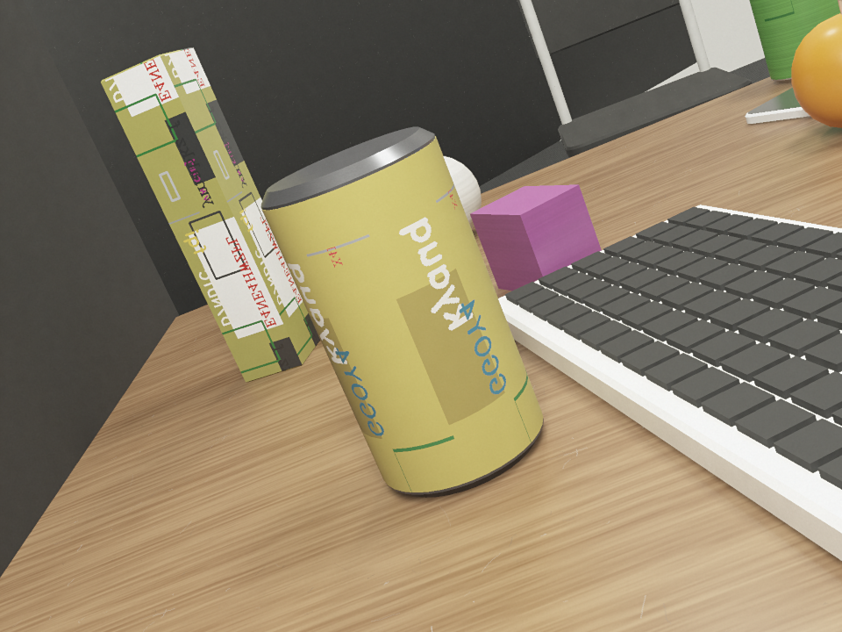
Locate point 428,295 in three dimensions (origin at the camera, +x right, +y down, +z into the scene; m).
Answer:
(0.002, -0.007, 0.311)

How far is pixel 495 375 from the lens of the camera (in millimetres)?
326

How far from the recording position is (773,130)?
641 mm

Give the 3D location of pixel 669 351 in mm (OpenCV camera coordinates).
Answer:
(89, 13, 335)

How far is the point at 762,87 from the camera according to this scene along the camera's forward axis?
2.589ft

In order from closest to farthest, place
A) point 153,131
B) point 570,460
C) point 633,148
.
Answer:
point 570,460
point 153,131
point 633,148

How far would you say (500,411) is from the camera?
0.33 m

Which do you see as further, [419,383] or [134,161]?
[134,161]

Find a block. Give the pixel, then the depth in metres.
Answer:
(534, 233), 0.486 metres

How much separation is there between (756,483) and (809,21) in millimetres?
589

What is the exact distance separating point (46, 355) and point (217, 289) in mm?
115

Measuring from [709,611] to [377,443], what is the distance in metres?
0.14

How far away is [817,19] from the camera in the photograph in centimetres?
72.7

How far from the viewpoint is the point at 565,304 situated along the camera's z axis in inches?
16.69

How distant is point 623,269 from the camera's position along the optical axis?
438 millimetres

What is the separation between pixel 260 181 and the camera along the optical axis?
401.1 cm

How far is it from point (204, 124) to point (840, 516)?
16.02 inches

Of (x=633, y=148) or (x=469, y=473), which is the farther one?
(x=633, y=148)
